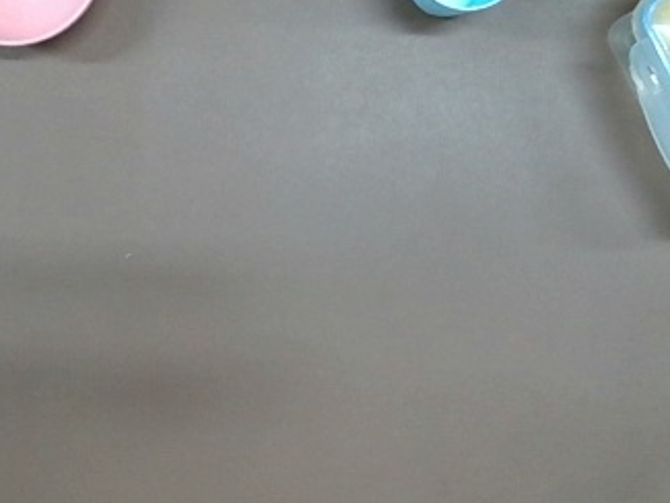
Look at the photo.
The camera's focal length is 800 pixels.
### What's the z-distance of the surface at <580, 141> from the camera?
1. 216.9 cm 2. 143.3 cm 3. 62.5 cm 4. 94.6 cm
3

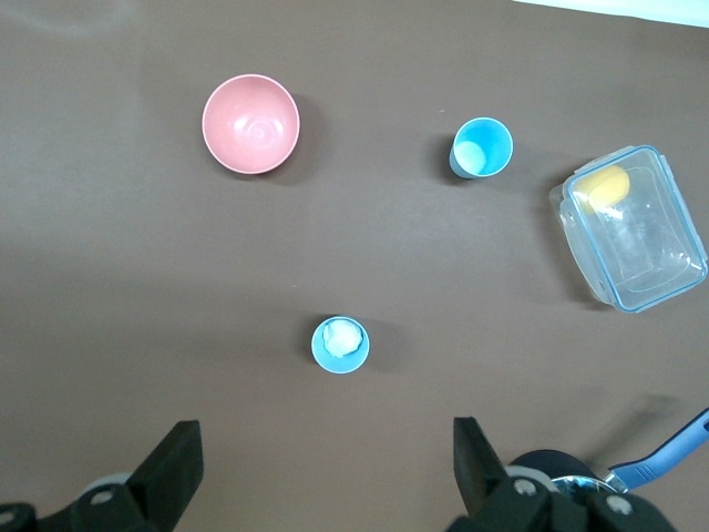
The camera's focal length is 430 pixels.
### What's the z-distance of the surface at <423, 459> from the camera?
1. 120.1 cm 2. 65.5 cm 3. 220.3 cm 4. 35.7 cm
2

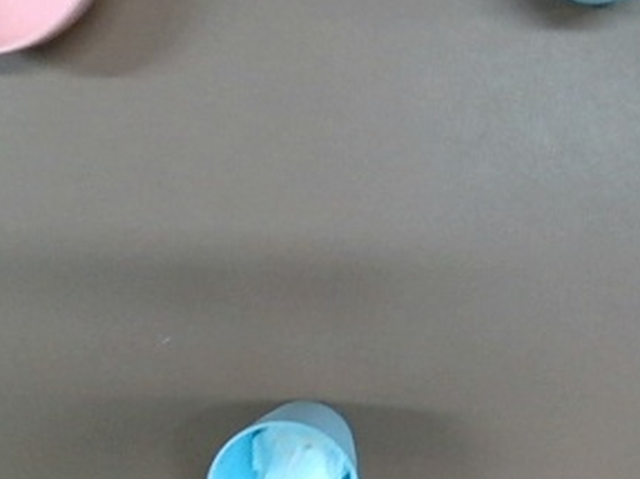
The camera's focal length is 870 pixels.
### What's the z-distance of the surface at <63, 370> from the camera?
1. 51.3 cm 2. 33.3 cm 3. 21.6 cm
1

